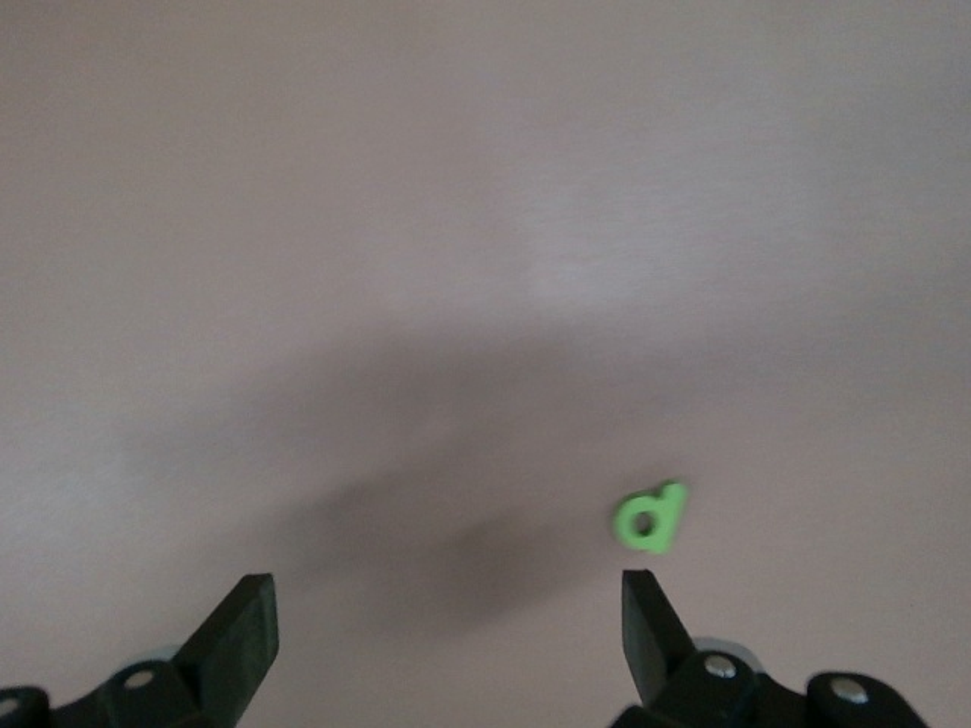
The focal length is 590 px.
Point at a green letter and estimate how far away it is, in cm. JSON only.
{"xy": [651, 517], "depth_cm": 25.8}
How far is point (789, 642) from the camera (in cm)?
26.3
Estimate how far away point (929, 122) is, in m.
0.244
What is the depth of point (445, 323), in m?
0.258
